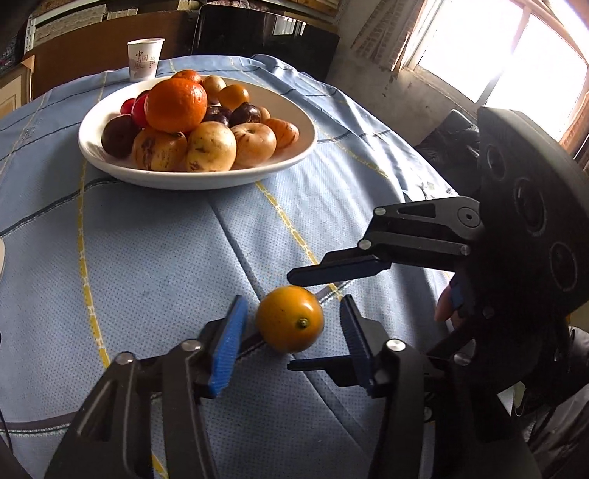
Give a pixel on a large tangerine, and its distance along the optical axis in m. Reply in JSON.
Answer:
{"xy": [176, 105], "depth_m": 0.115}

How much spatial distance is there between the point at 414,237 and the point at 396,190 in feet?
0.50

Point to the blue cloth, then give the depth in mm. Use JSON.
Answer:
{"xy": [153, 259], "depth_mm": 129}

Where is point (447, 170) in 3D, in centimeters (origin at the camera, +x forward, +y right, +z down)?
(100.5, 81.3, -36.7)

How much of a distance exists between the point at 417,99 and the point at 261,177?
1.48 meters

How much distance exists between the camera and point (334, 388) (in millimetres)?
119

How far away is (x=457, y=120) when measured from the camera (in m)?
0.92

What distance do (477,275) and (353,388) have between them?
10.0 centimetres

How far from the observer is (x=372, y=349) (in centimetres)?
7.8

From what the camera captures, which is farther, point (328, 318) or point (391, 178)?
point (391, 178)

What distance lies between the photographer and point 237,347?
0.318ft

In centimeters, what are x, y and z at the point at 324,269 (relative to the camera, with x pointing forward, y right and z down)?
(12.8, 1.7, 1.7)

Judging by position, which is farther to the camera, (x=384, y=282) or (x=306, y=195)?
(x=306, y=195)

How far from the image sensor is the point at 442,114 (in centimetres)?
104.2

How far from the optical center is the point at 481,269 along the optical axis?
96mm

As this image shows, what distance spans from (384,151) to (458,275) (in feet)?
0.99

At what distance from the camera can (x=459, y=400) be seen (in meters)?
0.05

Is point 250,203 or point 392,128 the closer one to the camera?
point 250,203

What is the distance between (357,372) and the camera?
3.21 inches
